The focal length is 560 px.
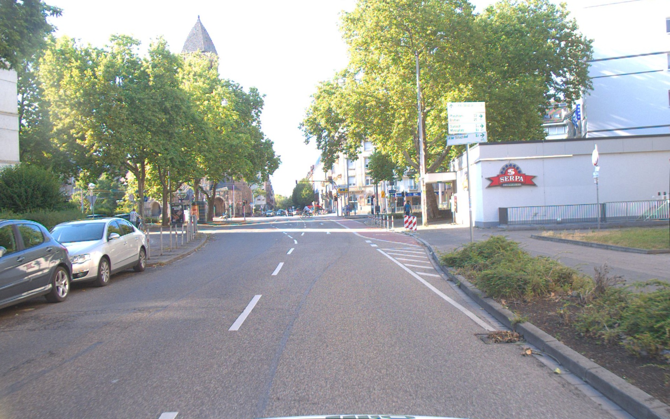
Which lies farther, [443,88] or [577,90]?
[577,90]

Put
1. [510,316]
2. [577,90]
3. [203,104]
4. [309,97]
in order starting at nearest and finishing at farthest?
[510,316], [577,90], [309,97], [203,104]

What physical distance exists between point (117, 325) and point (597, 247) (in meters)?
14.2

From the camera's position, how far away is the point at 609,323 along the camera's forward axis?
6710mm

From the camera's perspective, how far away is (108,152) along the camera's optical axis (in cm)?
4630

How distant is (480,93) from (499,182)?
9.35 meters

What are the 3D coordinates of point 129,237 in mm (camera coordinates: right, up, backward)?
(-5268, -741, -14065)

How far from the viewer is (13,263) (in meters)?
8.79

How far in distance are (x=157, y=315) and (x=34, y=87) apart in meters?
58.2

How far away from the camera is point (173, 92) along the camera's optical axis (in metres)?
52.3

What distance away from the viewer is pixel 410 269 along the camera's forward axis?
14238 mm

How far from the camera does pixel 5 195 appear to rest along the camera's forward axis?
1071 inches

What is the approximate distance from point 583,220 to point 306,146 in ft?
85.7

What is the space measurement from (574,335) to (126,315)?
20.6ft

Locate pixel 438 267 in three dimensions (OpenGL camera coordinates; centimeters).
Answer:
(255, -153, -1465)

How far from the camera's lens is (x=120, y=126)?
46874 mm

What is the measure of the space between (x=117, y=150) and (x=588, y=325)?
45079 millimetres

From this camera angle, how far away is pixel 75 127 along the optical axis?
4826 cm

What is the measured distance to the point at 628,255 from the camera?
46.6 ft

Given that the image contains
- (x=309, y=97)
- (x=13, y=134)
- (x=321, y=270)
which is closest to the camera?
(x=321, y=270)

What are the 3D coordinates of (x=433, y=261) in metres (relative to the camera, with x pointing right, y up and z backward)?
(2.69, -1.54, -16.32)

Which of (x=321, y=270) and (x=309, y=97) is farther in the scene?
(x=309, y=97)

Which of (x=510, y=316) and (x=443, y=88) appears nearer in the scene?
(x=510, y=316)
